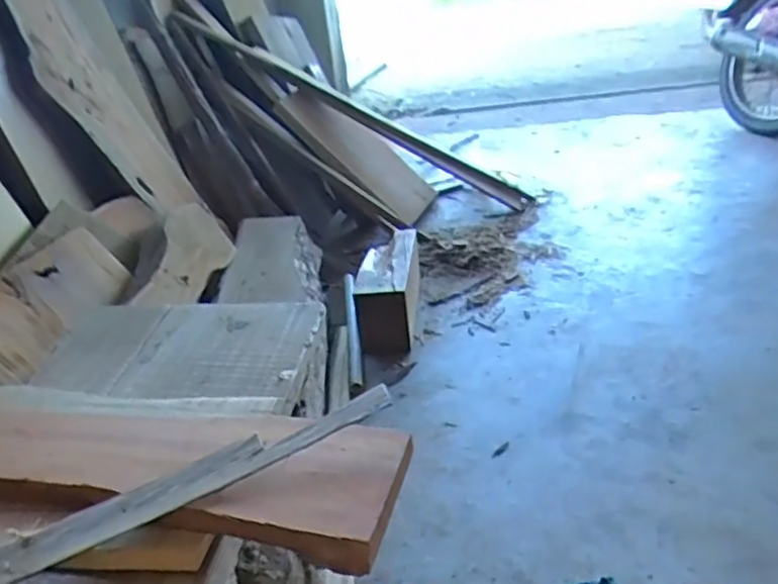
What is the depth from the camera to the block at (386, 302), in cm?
147.3
